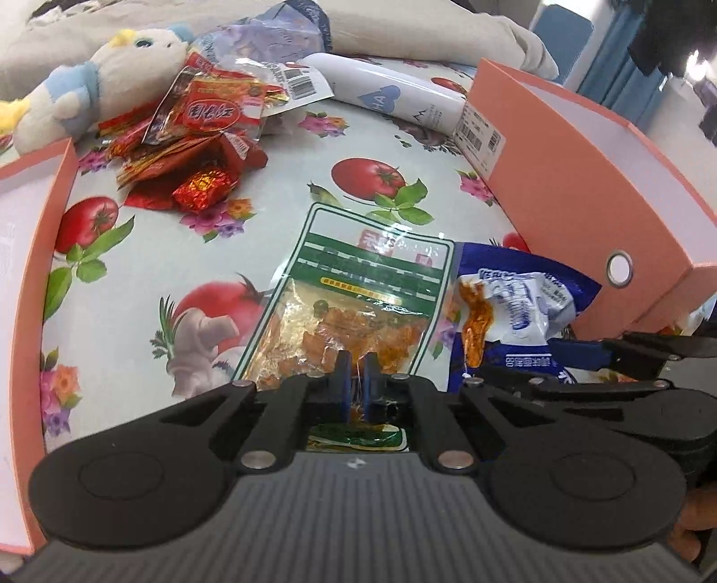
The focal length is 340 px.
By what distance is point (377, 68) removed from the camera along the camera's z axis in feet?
1.155

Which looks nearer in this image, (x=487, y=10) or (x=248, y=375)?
(x=248, y=375)

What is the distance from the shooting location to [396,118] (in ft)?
1.291

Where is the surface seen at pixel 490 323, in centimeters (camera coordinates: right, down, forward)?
(8.4, 2.6, 20.1)

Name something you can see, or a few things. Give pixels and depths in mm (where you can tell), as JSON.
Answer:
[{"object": "tomato-print desk", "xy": [286, 148], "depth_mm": 308}, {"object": "plush toy", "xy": [90, 84]}]

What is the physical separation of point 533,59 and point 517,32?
10.0 cm

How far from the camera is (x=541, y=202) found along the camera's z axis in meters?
0.260

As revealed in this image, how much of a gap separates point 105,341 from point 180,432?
149mm

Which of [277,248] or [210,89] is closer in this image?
[277,248]

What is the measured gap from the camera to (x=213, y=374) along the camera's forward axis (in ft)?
0.550

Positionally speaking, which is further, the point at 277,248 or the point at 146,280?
the point at 277,248

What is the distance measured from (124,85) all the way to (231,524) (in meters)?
0.382

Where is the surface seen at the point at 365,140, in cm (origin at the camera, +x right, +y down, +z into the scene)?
(0.9, -15.5, 34.5)

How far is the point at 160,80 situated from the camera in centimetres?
26.6

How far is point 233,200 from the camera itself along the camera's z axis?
0.251m

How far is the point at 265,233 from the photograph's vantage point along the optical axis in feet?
0.773

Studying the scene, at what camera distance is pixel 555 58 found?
1.303m

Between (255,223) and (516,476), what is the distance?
23.2 cm
